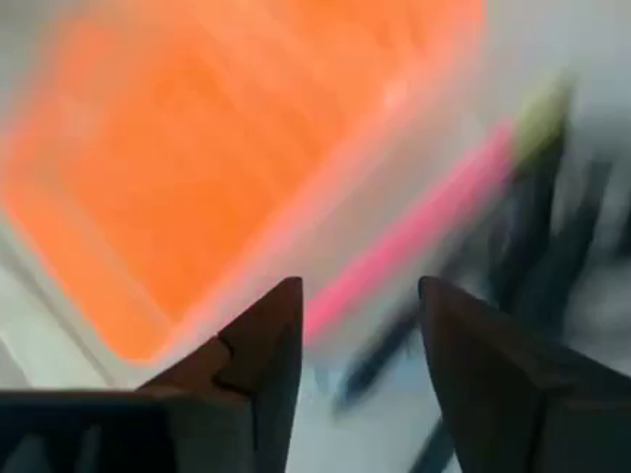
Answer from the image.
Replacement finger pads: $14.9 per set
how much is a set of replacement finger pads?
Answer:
A set of replacement finger pads costs $14.9.
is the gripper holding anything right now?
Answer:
No, the jaws are open with nothing gripped between them.
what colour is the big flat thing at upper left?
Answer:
bright orange
Is the gap between the fingertips and the pink pen at <406, 241> smaller than 6.9 centimeters? Yes or no?
Answer:
No
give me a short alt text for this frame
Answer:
A blurry wrist-camera view of dark gripper jaws over a pale surface with several colourful and dark items.
